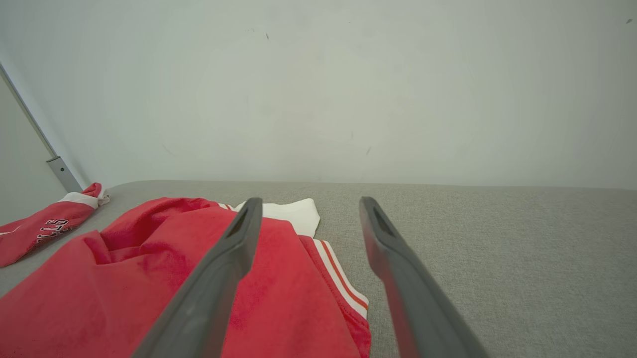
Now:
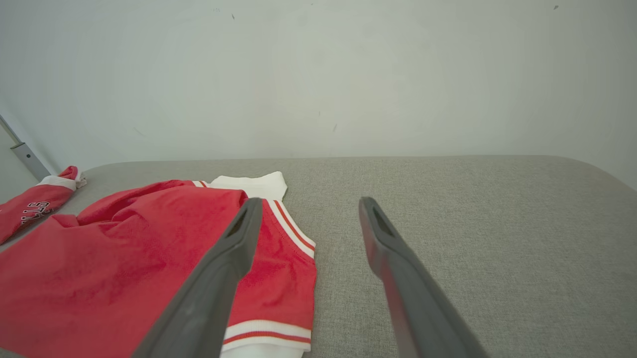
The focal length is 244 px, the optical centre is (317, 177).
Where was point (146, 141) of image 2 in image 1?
[173, 160]
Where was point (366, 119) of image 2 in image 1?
[404, 142]
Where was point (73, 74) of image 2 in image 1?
[110, 92]
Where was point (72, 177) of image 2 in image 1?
[95, 194]
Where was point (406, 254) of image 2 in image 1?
on the gripper
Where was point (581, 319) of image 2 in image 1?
out of view
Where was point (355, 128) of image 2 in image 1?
[391, 152]
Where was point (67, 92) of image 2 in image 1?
[103, 109]
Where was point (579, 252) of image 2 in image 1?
out of view
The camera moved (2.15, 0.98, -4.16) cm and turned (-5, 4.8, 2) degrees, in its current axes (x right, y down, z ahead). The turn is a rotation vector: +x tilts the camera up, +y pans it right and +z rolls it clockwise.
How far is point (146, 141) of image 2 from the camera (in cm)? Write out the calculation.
Same point in image 1: (173, 160)
Lens distortion: small
Corrected for the turn = (173, 160) rotated by (5, -4.8, -2) degrees = (141, 143)
Shift in x = 141 - 146 = -5 px, too small to triangulate
Depth ≈ 68.5 cm
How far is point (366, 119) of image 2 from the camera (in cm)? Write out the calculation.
Same point in image 1: (404, 142)
Lens distortion: small
Corrected for the turn = (404, 142) rotated by (5, -4.8, -2) degrees = (381, 118)
Shift in x = 381 - 366 = 15 px
Pixels from centre = 381 - 317 = 64 px
Depth = (focal length · move right - pixels from centre · move ahead) / shift = (244 · 2.15 - 64 · (-4.16)) / 15 = (524.6 - (-266.24)) / 15 = 790.84 / 15 = 52.7 cm
